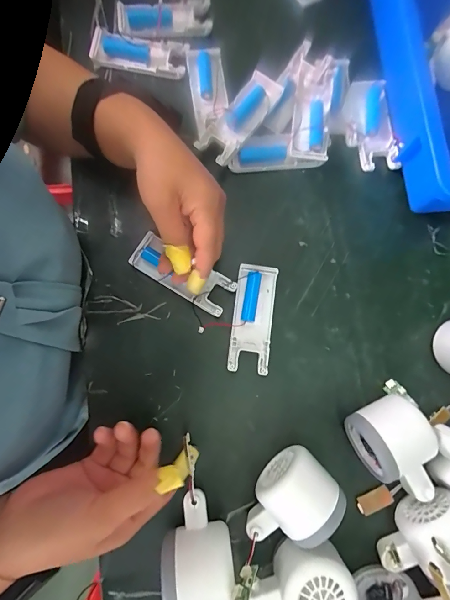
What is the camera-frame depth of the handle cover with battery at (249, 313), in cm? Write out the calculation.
Edges: (245, 263), (234, 372)
Real span across the line of sight ≈ 10.9 cm
Apparent span = sqrt((245 - 234)^2 + (372 - 263)^2) = 110 px
Focal length ≈ 330 px
Depth = focal length * real span / apparent span = 330 * 10.9 / 110 = 32.7 cm
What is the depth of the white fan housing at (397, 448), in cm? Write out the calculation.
Edges: (367, 405), (432, 500)
Real span across the line of sight ≈ 10.2 cm
Apparent span = sqrt((432 - 367)^2 + (500 - 405)^2) = 115 px
Depth = focal length * real span / apparent span = 330 * 10.2 / 115 = 29.3 cm
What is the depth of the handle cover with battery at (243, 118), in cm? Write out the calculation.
Edges: (279, 84), (216, 163)
Real span across the line of sight ≈ 10.7 cm
Apparent span = sqrt((279 - 216)^2 + (163 - 84)^2) = 101 px
Depth = focal length * real span / apparent span = 330 * 10.7 / 101 = 35.0 cm
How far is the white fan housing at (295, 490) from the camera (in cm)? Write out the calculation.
Edges: (299, 445), (299, 547)
Real span across the line of sight ≈ 8.8 cm
Apparent span = 547 - 445 = 102 px
Depth = focal length * real span / apparent span = 330 * 8.8 / 102 = 28.5 cm
